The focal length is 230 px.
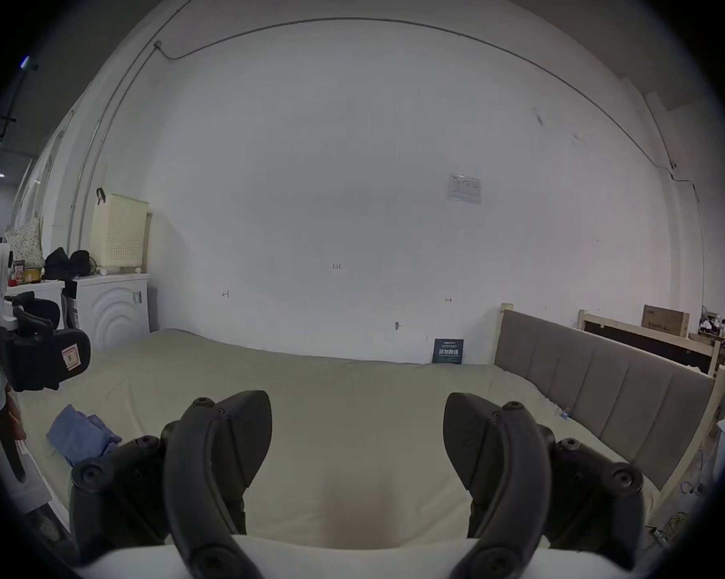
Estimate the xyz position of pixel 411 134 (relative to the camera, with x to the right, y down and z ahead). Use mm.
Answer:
(281, -888, 1101)

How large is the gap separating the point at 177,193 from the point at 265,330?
1117mm

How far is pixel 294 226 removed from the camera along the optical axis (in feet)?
3.73

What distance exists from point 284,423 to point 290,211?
99.7 centimetres

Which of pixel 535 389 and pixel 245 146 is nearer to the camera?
pixel 535 389

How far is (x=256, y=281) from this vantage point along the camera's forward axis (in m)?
1.15

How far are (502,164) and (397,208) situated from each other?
761 mm

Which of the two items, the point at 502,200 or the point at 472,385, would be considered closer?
the point at 472,385

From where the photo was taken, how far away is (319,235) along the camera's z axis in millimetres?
1141

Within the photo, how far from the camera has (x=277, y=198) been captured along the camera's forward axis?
3.701 feet

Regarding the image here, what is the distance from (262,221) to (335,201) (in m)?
0.41

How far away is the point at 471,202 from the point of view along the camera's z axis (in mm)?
1128

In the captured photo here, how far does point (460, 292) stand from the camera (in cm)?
116.0

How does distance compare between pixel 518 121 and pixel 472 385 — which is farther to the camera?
pixel 518 121

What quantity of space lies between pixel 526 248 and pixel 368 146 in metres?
1.09

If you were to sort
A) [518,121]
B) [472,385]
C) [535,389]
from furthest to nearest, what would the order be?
[518,121] → [472,385] → [535,389]

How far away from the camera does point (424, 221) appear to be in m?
1.14

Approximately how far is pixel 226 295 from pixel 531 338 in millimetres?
1562

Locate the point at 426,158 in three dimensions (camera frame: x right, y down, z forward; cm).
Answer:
(35.5, -72.8, 111.2)

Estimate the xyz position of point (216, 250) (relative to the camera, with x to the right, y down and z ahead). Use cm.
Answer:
(-84.6, -23.2, 114.1)

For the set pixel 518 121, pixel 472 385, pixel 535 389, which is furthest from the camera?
pixel 518 121

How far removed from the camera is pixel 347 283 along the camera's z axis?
1.16m

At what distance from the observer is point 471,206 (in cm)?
113.0
